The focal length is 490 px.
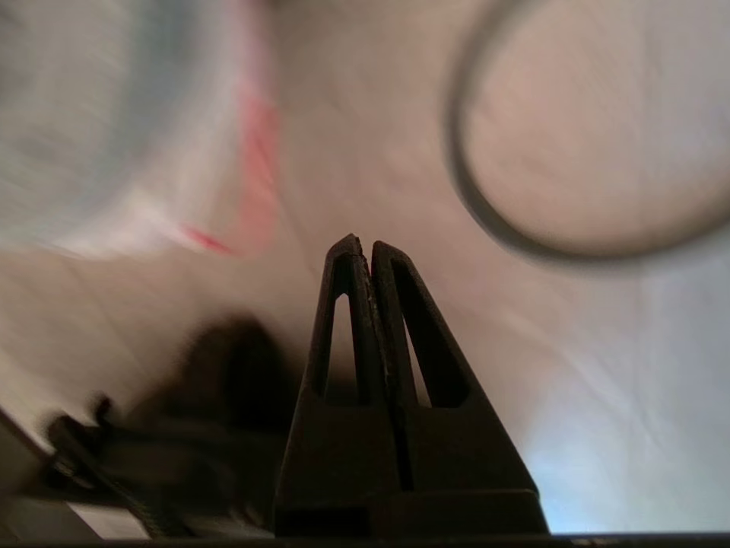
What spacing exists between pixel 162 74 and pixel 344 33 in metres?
0.239

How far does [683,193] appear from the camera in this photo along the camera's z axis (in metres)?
0.399

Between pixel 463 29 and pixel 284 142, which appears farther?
pixel 284 142

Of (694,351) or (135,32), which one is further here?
(694,351)

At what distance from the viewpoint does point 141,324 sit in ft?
1.993

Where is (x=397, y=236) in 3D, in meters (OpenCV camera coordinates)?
(0.029, -0.036, 0.468)

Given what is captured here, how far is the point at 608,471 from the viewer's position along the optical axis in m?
0.604

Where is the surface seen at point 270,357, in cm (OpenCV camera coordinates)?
(-11.6, 10.1, 57.5)

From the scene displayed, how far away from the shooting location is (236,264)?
1.711 ft

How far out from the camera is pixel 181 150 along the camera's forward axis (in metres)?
0.181

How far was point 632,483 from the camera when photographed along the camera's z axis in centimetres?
61.0

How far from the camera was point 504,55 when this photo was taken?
1.169ft

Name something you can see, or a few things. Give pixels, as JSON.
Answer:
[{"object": "ring", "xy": [457, 144]}]

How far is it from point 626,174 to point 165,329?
0.533 m

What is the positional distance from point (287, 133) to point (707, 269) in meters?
0.385

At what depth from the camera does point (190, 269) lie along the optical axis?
0.535 m

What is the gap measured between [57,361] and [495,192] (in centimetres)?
66.8

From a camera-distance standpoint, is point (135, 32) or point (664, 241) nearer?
point (135, 32)
